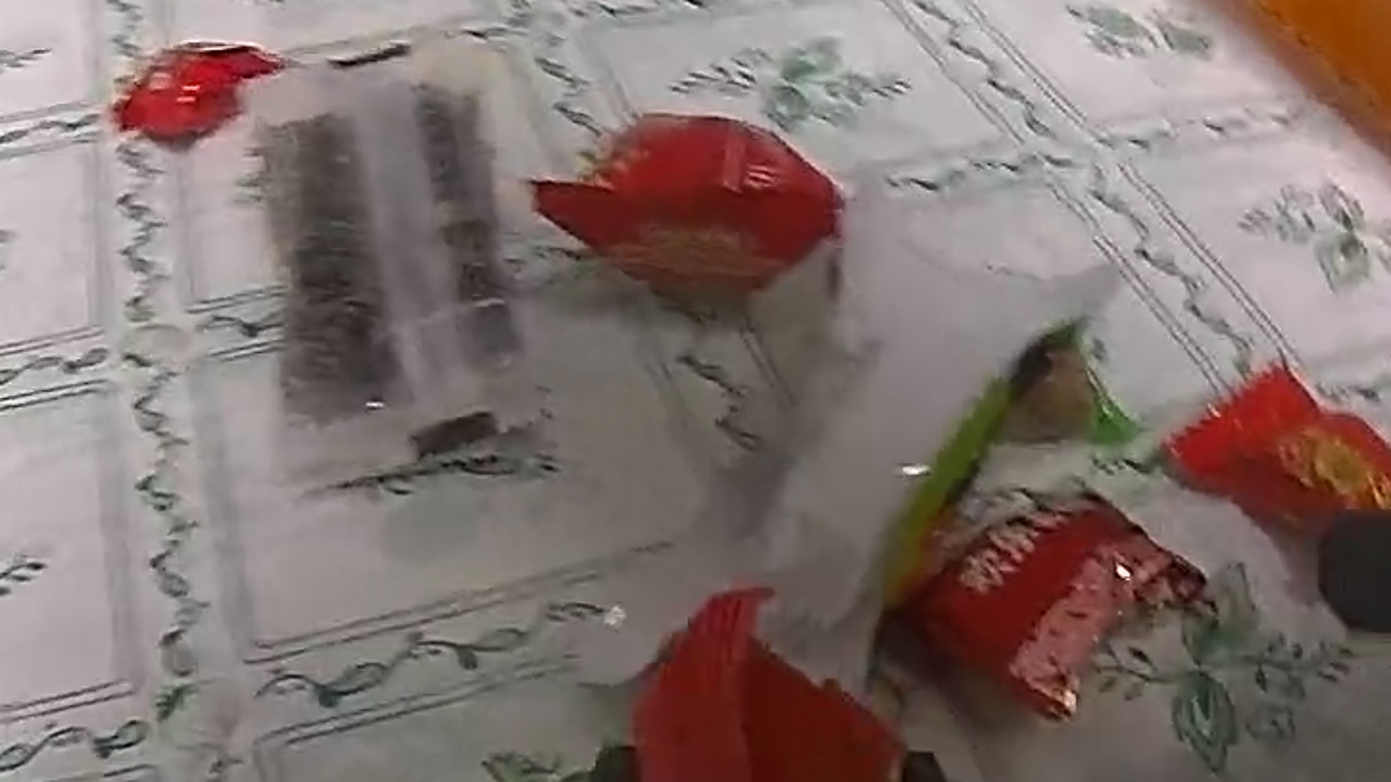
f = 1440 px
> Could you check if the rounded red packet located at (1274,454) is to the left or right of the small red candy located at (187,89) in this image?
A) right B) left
A
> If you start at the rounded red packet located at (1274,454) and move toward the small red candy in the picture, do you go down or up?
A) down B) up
B
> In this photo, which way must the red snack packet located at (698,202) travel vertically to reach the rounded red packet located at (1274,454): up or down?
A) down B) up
A
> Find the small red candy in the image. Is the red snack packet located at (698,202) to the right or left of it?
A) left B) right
B
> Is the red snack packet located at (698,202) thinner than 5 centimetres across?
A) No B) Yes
B
